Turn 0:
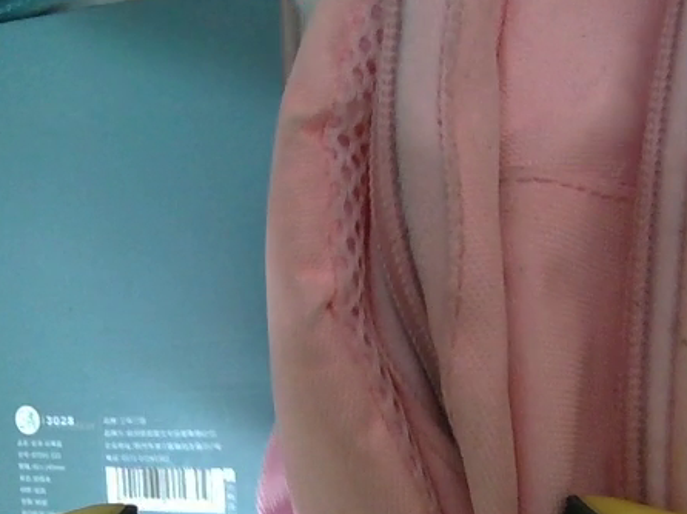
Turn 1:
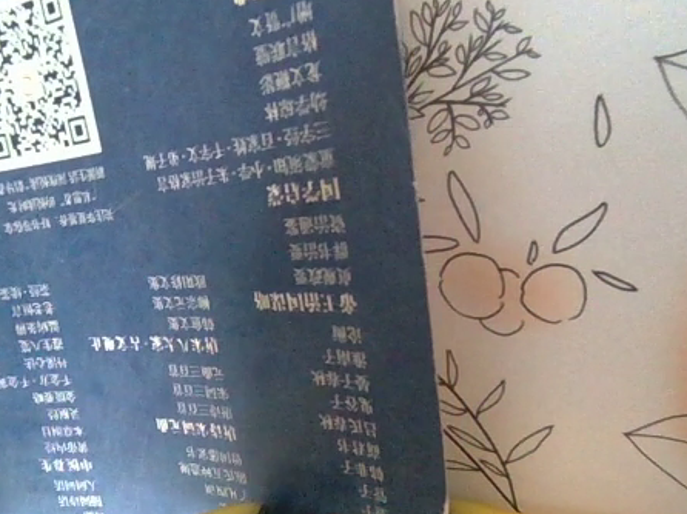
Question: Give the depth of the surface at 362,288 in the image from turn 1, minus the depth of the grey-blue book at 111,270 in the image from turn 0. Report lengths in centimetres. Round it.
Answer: -6

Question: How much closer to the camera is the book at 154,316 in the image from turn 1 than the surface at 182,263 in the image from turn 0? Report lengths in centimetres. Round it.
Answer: 5

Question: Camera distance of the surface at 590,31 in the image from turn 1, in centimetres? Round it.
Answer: 7

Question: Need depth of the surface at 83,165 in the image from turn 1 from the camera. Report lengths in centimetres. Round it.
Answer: 9

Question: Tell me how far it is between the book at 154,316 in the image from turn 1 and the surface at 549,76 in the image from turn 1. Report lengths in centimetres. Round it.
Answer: 7

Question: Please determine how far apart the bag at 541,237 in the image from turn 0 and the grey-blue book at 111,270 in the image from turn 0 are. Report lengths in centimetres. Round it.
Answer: 10

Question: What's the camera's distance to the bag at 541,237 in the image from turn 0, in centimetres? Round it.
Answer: 9

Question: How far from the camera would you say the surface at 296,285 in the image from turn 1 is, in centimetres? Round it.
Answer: 8

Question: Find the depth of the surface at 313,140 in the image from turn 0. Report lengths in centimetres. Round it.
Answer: 9

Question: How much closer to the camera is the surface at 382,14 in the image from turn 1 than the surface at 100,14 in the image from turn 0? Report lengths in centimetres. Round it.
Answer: 7

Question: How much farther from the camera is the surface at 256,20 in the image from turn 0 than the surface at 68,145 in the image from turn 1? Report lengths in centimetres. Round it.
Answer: 5

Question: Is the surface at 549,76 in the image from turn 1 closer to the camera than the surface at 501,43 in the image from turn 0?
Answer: Yep.

